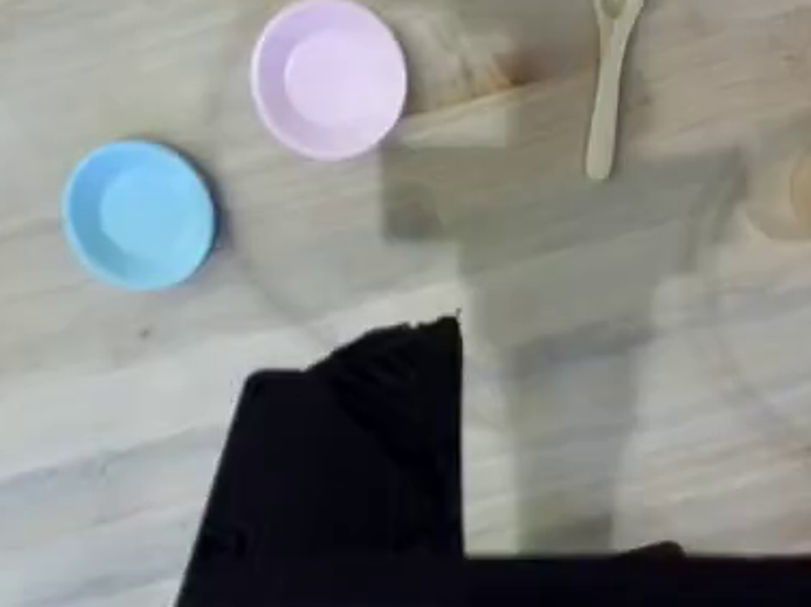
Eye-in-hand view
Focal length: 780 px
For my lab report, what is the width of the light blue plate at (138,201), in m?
Around 0.079 m across.
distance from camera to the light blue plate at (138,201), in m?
0.418 m or so.
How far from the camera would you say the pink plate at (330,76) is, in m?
Roughly 0.403 m from the viewpoint.
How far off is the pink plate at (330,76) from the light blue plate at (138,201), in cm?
Estimated: 12.3 cm.
